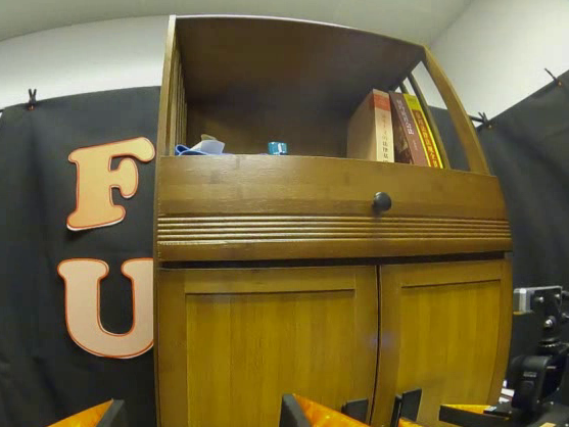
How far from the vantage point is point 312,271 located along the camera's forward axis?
0.40 meters

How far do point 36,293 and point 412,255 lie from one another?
958mm

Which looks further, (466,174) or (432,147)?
(432,147)

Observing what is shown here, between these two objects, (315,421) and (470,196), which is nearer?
(315,421)

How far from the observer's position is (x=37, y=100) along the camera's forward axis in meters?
0.96

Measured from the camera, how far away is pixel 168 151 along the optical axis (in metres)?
0.43

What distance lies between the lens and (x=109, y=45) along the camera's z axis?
1242 mm

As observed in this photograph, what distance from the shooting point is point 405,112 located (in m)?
0.72

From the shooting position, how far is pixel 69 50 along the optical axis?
120.1 centimetres

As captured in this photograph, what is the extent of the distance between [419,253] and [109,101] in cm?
112.1

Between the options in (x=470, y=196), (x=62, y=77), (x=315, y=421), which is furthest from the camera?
(x=62, y=77)

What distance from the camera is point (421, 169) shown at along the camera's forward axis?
0.48 meters

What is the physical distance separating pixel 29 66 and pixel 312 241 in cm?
174.7

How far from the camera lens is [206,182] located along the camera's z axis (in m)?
0.40

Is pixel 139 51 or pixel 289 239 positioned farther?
pixel 139 51

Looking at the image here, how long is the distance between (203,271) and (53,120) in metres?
1.03

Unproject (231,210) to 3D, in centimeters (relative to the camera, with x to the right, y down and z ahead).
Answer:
(-6.4, -0.4, 39.3)

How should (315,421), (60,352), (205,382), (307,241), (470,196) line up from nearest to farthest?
(315,421), (205,382), (307,241), (470,196), (60,352)

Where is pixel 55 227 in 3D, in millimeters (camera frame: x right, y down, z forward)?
(-663, 29, 787)

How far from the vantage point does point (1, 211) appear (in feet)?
2.27

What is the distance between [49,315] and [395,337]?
893mm

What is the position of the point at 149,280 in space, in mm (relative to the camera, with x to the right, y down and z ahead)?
(-357, 201, 799)

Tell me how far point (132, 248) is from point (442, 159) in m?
0.84
